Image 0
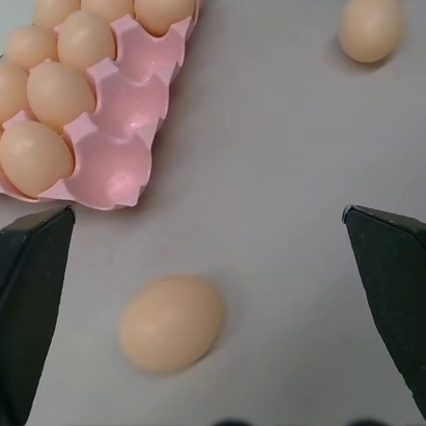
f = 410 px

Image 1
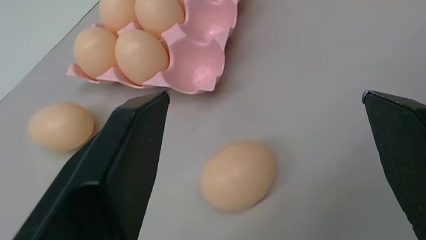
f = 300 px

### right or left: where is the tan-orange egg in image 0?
left

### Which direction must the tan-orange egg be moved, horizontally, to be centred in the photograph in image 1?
right

